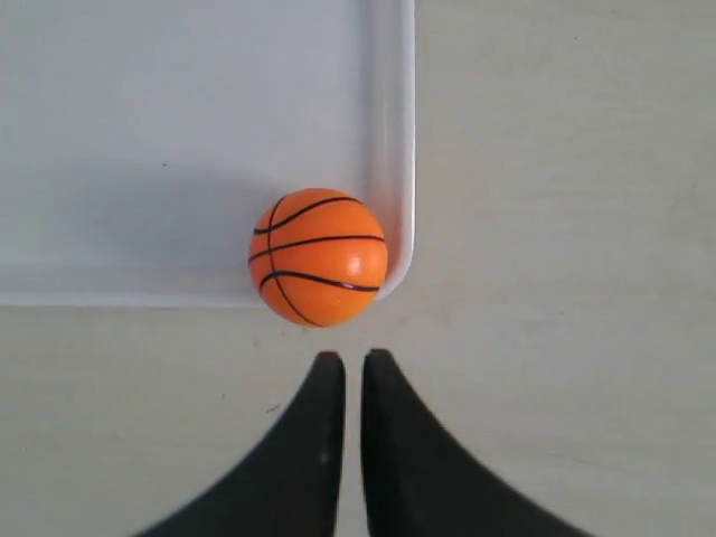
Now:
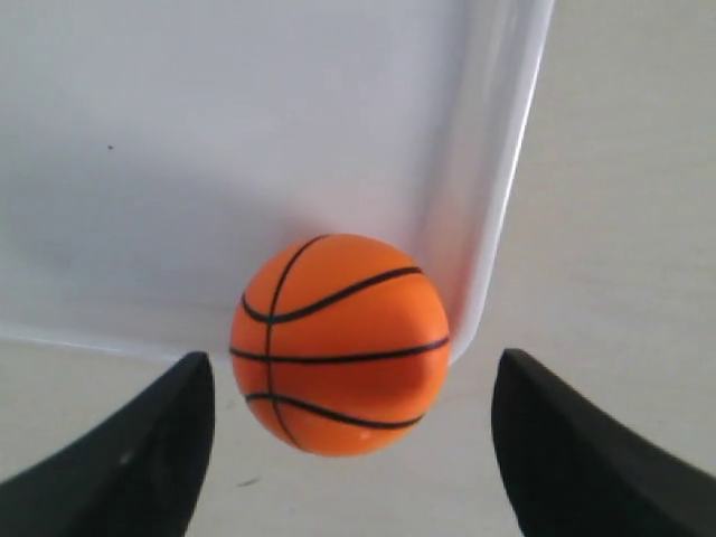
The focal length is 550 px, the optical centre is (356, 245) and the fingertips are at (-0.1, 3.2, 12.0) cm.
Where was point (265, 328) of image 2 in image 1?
[267, 235]
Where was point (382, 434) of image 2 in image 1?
[348, 298]
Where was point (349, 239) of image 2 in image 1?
[312, 188]
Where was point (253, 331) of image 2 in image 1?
[261, 240]
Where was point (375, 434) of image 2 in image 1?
[343, 298]
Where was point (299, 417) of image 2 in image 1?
[292, 285]
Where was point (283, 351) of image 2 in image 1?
[278, 244]
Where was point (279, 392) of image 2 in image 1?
[278, 268]
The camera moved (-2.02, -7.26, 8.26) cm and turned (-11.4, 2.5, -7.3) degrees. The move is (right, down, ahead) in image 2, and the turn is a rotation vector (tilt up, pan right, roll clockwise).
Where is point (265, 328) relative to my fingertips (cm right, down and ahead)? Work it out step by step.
Same point in image 1: (267, 235)
Lens distortion: small
Without the rotation = (267, 235) rotated by (11.4, -2.5, 7.3) degrees = (249, 110)
Parallax in y = 110 - 328 = -218 px
Pixels from centre = 110 - 245 = -135 px
Depth = (focal length * move down - pixels from centre * move ahead) / parallax = (550 * (-7.26) - (-135) * 8.26) / (-218) = (-3993 - (-1115.1)) / (-218) = -2877.9 / (-218) = 13.2 cm
Right of the camera = (x - centre x) * depth / focal length = (265 - 356) * 13.2 / 550 = -2.2 cm
Down from the camera = (y - centre y) * depth / focal length = (328 - 245) * 13.2 / 550 = 2.0 cm
Offset = (right, down, depth) - fingertips = (-2.2, 2.0, 13.2) - (-0.1, 3.2, 12.0) = (-2.1, -1.2, 1.2) cm
Would closing now pinch that exact spot? no
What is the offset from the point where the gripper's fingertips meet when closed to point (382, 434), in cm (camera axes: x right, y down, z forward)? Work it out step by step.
Same point in image 1: (348, 298)
Lens distortion: small
Without the rotation = (348, 298) rotated by (11.4, -2.5, 7.3) degrees = (324, 185)
Parallax in y = 185 - 434 = -249 px
Pixels from centre = 185 - 245 = -60 px
Depth = (focal length * move down - pixels from centre * move ahead) / parallax = (550 * (-7.26) - (-60) * 8.26) / (-249) = (-3993 - (-495.6)) / (-249) = -3497.4 / (-249) = 14.0 cm
Right of the camera = (x - centre x) * depth / focal length = (382 - 356) * 14.0 / 550 = 0.7 cm
Down from the camera = (y - centre y) * depth / focal length = (434 - 245) * 14.0 / 550 = 4.8 cm
Offset = (right, down, depth) - fingertips = (0.7, 4.8, 14.0) - (-0.1, 3.2, 12.0) = (0.8, 1.6, 2.0) cm
Would closing now pinch that exact spot? no
